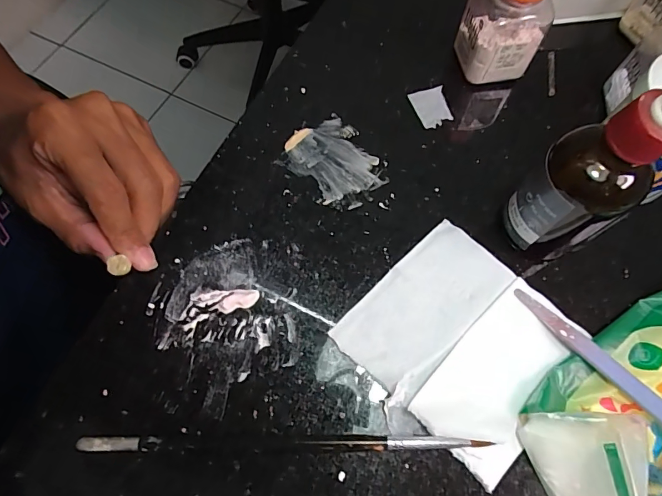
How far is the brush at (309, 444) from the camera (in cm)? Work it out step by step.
Opposite edges: (75, 444), (495, 444)
Real size across the view ≈ 19.3 cm
Size in the image = 495 - 75 = 420 px
Focal length ≈ 410 px
Distance from the camera = focal length × real size / size in the image = 410 × 19.3 / 420 = 18.8 cm
